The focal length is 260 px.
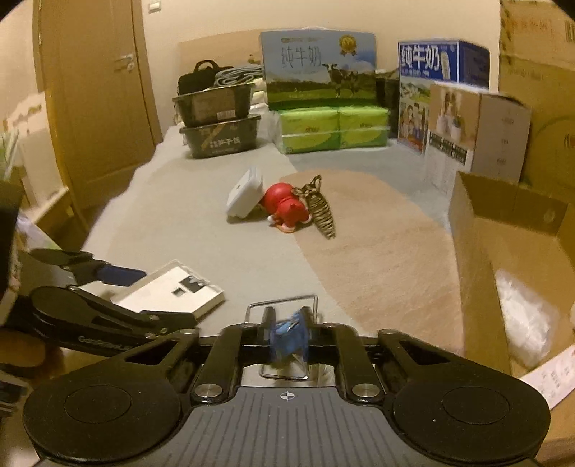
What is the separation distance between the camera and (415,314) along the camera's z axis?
206mm

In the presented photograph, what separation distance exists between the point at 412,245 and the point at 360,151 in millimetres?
349

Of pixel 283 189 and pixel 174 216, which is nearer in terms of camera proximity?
pixel 283 189

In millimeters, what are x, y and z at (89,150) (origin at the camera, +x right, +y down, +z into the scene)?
(-1388, -695, 1439)

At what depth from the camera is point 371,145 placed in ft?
1.896

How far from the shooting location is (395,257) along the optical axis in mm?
268

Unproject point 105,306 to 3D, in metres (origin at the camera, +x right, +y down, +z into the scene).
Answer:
(-0.114, 0.037, 0.141)

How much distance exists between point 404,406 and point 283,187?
305 mm

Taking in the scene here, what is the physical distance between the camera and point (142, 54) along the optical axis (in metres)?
1.181

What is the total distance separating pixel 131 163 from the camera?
1.585 m

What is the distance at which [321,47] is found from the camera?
18.88 inches

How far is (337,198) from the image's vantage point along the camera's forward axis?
38.0 centimetres

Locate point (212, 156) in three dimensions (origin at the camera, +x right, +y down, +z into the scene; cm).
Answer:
(-17.9, -22.4, 61.1)

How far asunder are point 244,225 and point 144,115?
64.10 inches

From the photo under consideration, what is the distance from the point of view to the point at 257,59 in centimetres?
120.6

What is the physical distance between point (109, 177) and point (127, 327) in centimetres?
194.2

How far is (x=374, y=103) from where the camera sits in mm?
573

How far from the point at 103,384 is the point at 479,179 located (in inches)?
15.82

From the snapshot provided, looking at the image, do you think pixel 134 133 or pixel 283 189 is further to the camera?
pixel 134 133

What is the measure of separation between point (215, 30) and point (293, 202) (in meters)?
1.616

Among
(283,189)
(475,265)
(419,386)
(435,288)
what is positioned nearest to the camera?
(419,386)

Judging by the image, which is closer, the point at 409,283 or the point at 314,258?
the point at 409,283

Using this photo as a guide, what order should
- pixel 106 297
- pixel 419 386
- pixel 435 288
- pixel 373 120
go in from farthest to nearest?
pixel 373 120 → pixel 106 297 → pixel 435 288 → pixel 419 386
